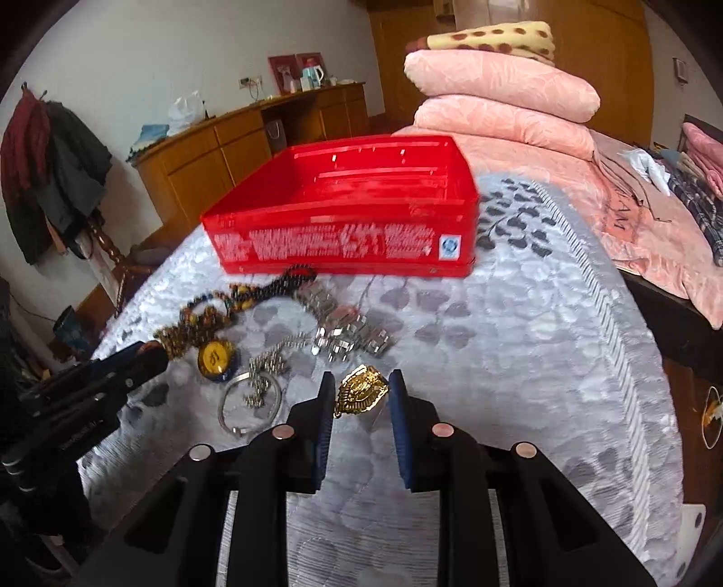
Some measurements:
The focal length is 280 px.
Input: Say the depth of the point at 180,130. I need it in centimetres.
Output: 113.3 cm
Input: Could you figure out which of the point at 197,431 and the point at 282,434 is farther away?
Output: the point at 197,431
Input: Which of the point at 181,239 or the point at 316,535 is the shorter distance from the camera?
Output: the point at 316,535
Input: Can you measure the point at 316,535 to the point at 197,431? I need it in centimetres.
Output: 10.5 cm
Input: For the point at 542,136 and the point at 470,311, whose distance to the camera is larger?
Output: the point at 542,136
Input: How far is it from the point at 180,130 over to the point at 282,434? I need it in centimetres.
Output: 184.4 cm
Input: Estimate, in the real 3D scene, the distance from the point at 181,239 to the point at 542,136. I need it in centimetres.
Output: 199.0 cm
